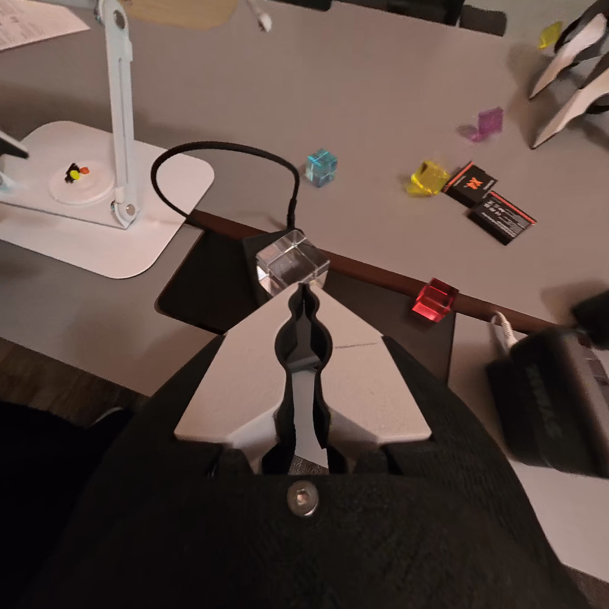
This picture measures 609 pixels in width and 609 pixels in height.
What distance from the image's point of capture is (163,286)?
0.805ft

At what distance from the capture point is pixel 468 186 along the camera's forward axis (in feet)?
1.008

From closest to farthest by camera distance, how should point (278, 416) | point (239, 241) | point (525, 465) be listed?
point (278, 416), point (525, 465), point (239, 241)

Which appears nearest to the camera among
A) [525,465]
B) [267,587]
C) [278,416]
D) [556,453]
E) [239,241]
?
[267,587]

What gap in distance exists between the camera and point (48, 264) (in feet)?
0.817

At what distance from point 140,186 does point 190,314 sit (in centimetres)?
16.3

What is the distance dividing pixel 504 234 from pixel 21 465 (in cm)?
46.5

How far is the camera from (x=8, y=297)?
23.3cm

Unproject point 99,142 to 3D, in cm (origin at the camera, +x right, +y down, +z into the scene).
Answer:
(-23.7, -18.7, 31.9)

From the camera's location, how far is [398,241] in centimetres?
28.1

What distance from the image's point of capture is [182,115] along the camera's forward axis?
0.356 metres

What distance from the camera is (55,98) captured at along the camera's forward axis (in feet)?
1.176

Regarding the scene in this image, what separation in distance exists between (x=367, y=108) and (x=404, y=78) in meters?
0.106

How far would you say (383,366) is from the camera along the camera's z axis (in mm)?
83

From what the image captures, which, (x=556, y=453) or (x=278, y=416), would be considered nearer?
(x=278, y=416)

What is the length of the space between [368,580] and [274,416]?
3.6 cm

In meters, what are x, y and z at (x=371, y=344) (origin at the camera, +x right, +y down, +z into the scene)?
(0.023, 0.014, 0.092)

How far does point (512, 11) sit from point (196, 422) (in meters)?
4.146

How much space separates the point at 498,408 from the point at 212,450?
0.750 ft

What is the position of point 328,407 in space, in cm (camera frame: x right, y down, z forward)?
(0.6, 2.7, 7.1)

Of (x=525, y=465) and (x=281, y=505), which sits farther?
(x=525, y=465)

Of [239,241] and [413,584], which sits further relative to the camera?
[239,241]

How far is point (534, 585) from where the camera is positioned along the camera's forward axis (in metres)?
0.039
